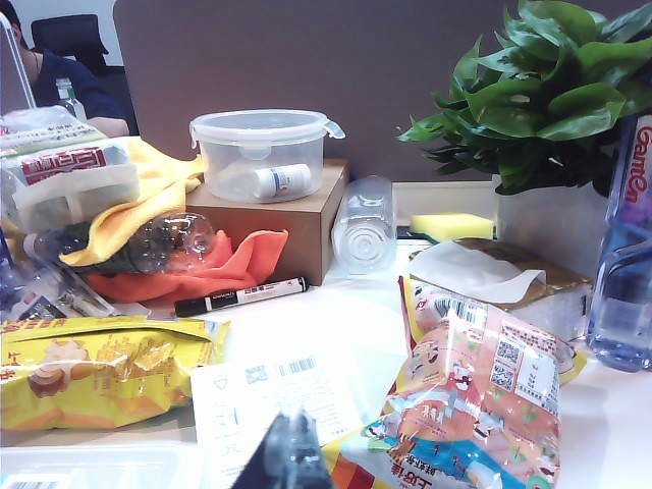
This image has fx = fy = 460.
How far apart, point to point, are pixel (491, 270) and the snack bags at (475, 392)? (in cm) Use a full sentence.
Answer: The real-world distance between pixel (491, 270) and the snack bags at (475, 392) is approximately 18.1 cm.
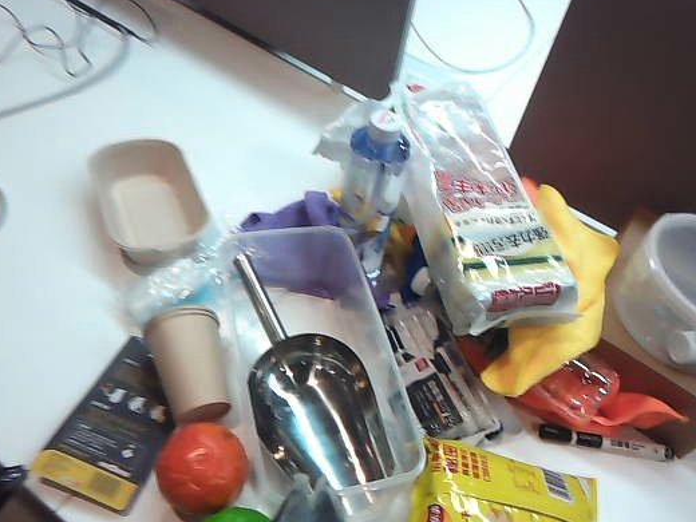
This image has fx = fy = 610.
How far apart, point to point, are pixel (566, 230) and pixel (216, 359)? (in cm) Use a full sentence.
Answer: The real-world distance between pixel (566, 230) and pixel (216, 359) is approximately 39.3 cm.
